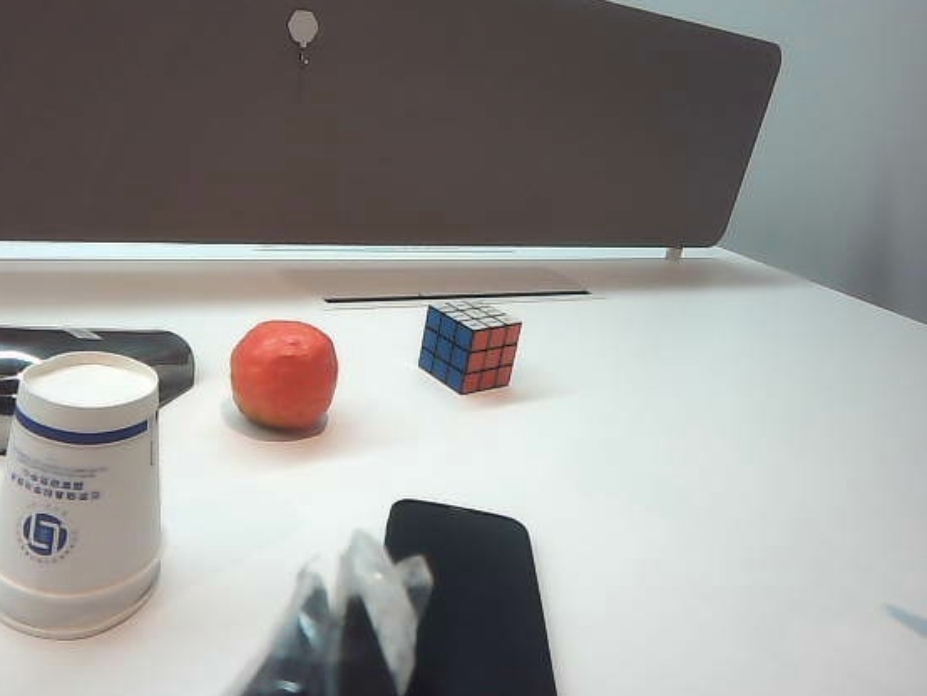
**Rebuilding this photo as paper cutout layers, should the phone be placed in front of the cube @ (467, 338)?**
yes

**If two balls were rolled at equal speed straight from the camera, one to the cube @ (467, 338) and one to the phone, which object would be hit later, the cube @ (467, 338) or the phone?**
the cube

